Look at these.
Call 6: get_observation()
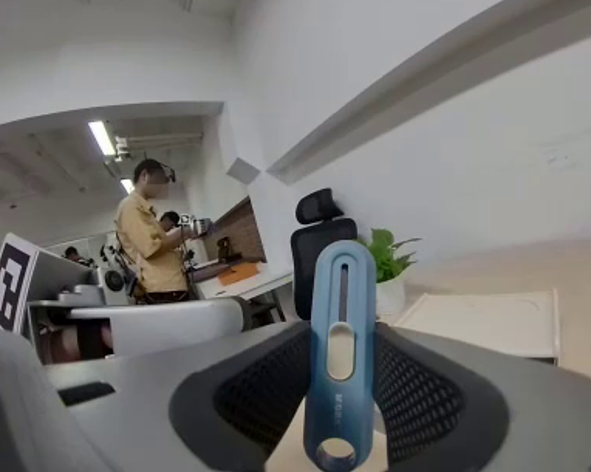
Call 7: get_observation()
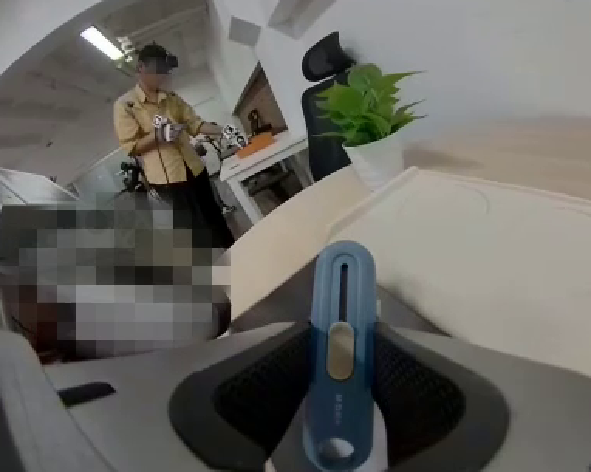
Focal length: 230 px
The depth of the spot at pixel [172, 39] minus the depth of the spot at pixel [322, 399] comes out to 3.057 m.
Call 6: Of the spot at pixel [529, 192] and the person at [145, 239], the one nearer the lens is the spot at pixel [529, 192].
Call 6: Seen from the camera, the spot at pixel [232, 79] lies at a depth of 1.684 m.
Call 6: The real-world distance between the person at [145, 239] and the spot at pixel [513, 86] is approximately 1.781 m.
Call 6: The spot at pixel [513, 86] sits 0.435 m from the camera.
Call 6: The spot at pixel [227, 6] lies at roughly 1.538 m from the camera.
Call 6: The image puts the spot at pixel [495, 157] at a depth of 0.565 m.
